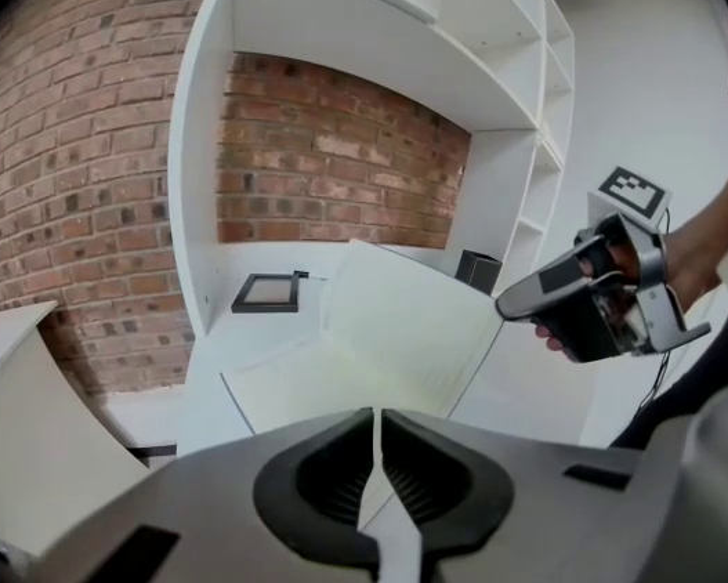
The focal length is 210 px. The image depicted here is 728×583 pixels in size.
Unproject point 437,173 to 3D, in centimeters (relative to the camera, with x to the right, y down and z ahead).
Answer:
(25.4, -42.5, 67.1)

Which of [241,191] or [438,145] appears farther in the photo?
[438,145]

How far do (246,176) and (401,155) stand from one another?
0.447 meters

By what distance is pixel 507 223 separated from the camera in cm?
51.5

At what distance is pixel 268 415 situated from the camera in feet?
0.576

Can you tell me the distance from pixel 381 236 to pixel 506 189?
1.348 feet

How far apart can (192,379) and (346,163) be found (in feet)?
1.932

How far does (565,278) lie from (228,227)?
630 mm

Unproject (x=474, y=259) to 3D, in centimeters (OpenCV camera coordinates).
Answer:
(28.8, -8.9, 50.5)

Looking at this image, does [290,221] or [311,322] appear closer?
[311,322]

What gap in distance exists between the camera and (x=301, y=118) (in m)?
0.438

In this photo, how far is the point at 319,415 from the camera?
0.185 meters

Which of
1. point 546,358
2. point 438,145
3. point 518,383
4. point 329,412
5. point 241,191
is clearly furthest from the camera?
point 438,145

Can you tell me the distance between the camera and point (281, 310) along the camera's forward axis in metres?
0.350

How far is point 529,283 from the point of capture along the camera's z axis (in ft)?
0.471

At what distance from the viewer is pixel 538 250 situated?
0.648m

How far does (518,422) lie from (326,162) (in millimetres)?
668

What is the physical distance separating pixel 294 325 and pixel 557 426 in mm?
412

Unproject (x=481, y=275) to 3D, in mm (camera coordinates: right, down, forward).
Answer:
(316, -47, 516)

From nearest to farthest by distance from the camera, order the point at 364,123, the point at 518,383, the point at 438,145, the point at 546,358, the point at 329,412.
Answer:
the point at 329,412 < the point at 518,383 < the point at 546,358 < the point at 364,123 < the point at 438,145

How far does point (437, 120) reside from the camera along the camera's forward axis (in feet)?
1.901

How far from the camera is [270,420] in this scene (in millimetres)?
170

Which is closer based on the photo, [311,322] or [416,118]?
[311,322]
